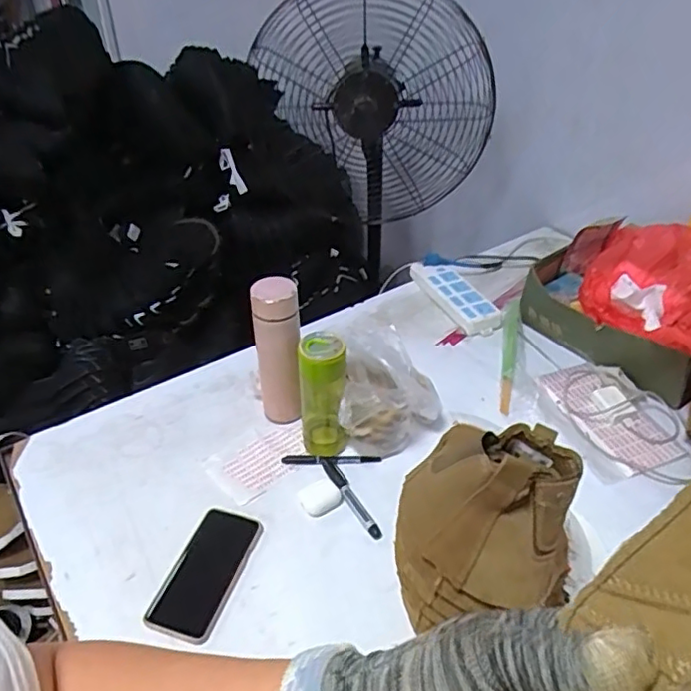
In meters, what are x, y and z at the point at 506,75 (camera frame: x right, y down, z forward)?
(0.363, -0.608, 1.355)

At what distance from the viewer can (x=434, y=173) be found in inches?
61.14

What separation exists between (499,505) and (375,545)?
31.9cm

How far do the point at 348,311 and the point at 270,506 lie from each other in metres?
0.51

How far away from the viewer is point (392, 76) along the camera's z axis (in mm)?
1386

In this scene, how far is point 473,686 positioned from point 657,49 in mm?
1458

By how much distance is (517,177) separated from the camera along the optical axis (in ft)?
4.99

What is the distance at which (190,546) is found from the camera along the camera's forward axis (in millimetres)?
774

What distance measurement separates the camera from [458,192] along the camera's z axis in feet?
5.15

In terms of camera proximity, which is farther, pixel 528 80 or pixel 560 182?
pixel 560 182

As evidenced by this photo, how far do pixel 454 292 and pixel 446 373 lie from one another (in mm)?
208

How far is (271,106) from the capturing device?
73.12 inches

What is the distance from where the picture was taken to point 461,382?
1056 mm

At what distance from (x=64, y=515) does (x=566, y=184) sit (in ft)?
4.33

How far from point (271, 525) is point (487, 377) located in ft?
1.52

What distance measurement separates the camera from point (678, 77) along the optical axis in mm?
1316

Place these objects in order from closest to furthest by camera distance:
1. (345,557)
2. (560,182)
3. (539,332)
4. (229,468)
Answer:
(345,557) → (229,468) → (539,332) → (560,182)

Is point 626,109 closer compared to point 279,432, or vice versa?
point 279,432

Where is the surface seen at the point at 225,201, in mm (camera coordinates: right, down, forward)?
(-391, -469, 1957)

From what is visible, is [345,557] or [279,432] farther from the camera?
[279,432]

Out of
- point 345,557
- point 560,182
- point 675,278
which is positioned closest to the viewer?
point 345,557

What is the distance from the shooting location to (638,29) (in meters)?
1.28

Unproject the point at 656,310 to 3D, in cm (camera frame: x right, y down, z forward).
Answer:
(50.4, -5.7, 97.6)
